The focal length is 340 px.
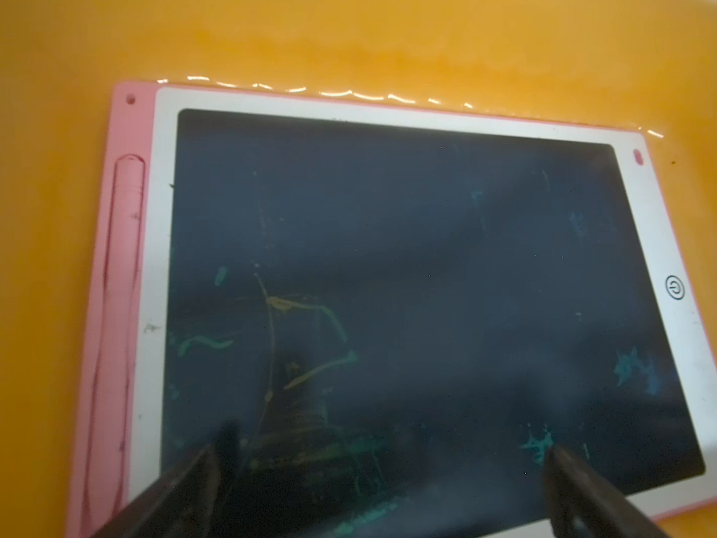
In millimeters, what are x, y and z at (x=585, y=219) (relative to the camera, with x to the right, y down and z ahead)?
(118, -24, 168)

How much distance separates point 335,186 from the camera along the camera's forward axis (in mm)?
143

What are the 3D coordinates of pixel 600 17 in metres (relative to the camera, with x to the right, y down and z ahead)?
(0.116, -0.113, 0.154)

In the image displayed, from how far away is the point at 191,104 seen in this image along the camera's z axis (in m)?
0.14

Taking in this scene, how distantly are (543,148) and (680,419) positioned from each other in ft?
0.47

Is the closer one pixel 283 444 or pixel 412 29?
pixel 283 444

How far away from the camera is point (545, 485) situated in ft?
0.30

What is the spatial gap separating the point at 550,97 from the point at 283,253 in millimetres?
161

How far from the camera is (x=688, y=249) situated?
17.8 centimetres

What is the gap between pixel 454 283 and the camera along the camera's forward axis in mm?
143

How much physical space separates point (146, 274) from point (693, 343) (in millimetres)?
256

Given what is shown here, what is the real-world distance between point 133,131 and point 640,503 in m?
0.25

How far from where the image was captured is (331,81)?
0.15 meters

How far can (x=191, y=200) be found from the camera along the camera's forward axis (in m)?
0.13

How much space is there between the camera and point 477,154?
164mm

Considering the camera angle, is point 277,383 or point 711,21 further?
point 711,21

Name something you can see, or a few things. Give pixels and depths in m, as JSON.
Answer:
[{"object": "pink stylus", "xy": [128, 271], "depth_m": 0.126}]

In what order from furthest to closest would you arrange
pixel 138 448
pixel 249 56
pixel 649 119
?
pixel 649 119, pixel 249 56, pixel 138 448
